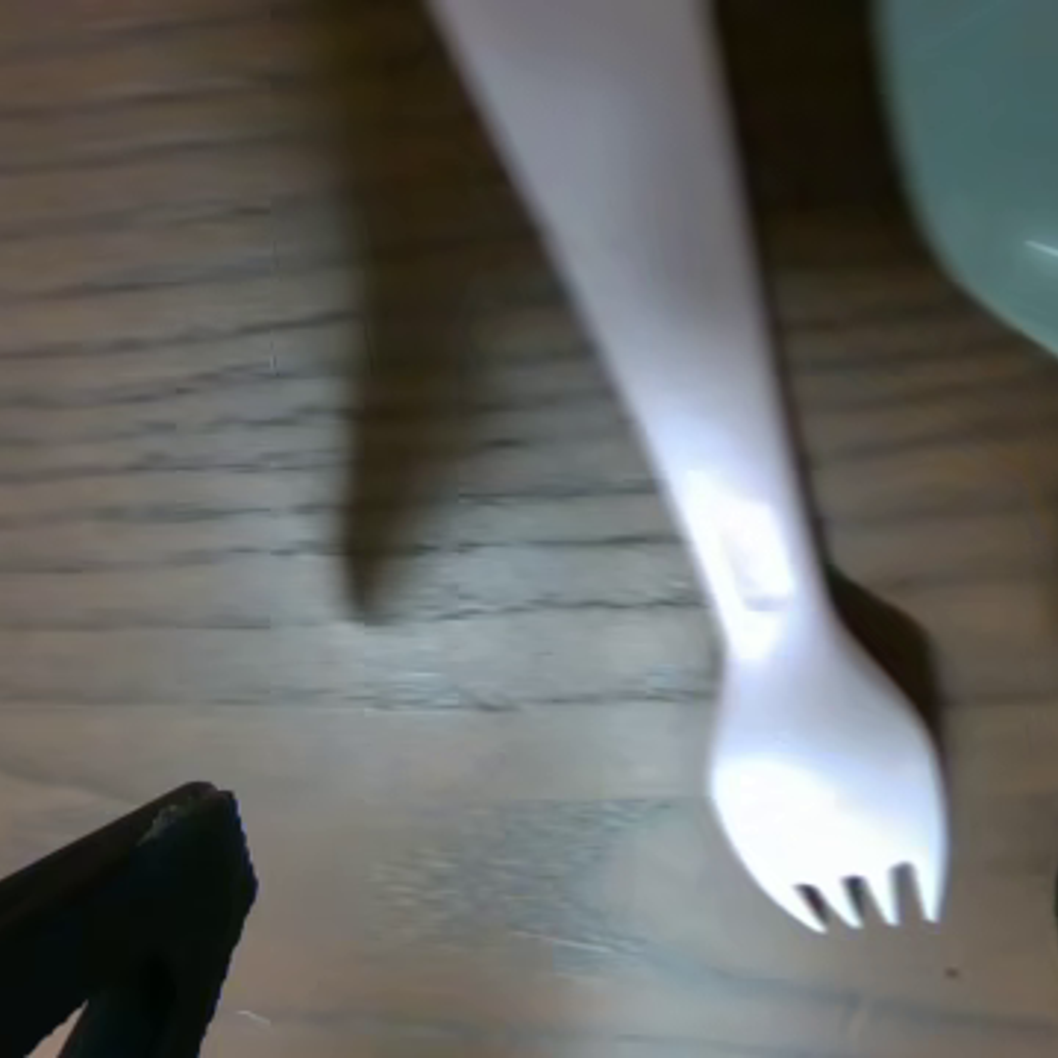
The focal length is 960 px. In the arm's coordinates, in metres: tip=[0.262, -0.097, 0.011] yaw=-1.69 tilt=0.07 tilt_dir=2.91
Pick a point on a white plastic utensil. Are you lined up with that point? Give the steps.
White plastic utensil: at (592, 72)
Going straight down, the gripper lands at: (639, 703)
Offset right in the image ≈ -0.003 m
Offset up in the image ≈ 0.071 m
Image right, in the arm's axes = (cos(yaw), sin(yaw)) = (cos(-1.69), sin(-1.69)) = (-0.119, -0.993)
Image up, in the arm's axes = (-sin(yaw), cos(yaw)) = (0.993, -0.119)
Move = offset right × image right + offset up × image up = -0.003 × (-0.119, -0.993) + 0.071 × (0.993, -0.119) = (0.071, -0.005) m
Goal = tip + move = (0.262, -0.097) + (0.071, -0.005) = (0.333, -0.102) m
Length of the move = √(0.071² + (-0.005)²) = 0.071 m
Lined up (within 0.02 m)? 0.071 ≥ 0.02, so no
